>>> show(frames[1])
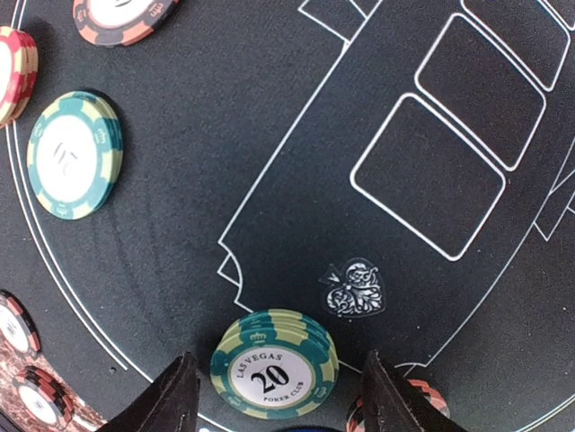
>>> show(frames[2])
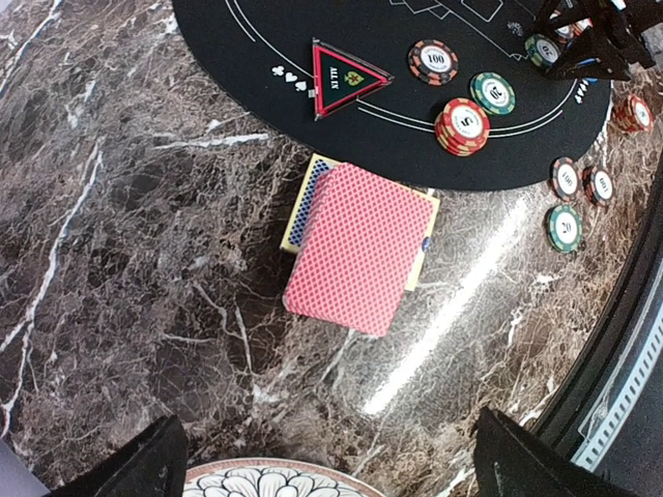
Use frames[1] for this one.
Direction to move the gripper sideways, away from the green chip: right.
